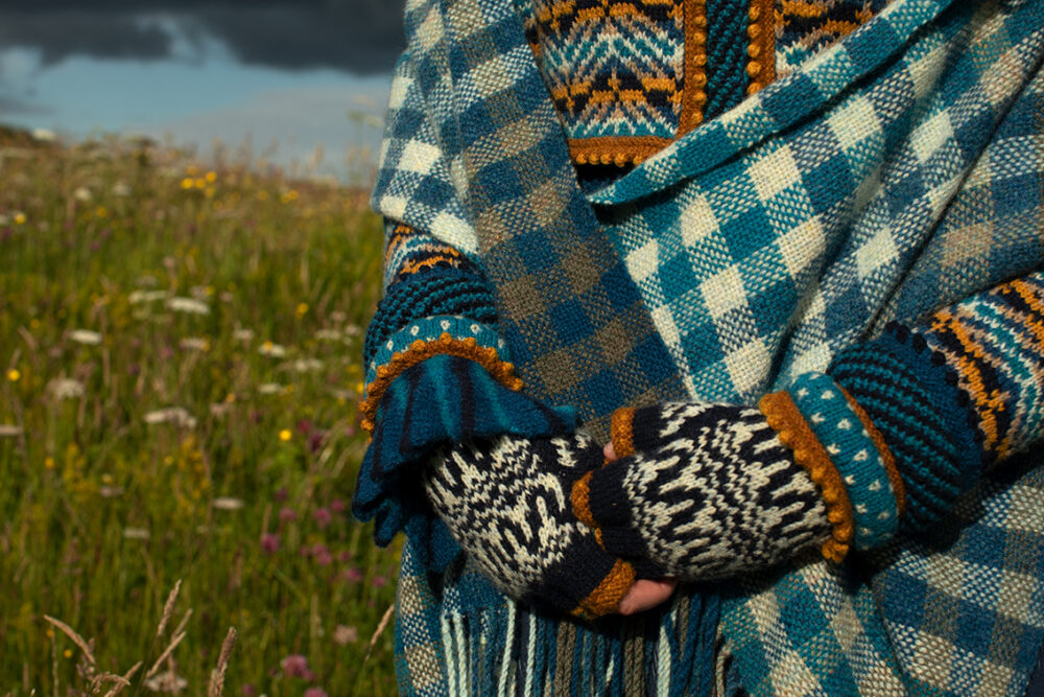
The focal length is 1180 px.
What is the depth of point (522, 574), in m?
0.74
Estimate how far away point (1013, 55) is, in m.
0.77
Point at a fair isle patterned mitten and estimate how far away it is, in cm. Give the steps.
Pixel: (702, 493)
Edge pixels: (578, 483), (825, 508)
Size in pixels = √((825 − 578)² + (508 − 483)²) = 248 px
Actual size ≈ 15.0 cm
Depth = focal length × actual size / size in pixels = 1180 × 15.0 / 248 = 71.4 cm
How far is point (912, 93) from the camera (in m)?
0.77
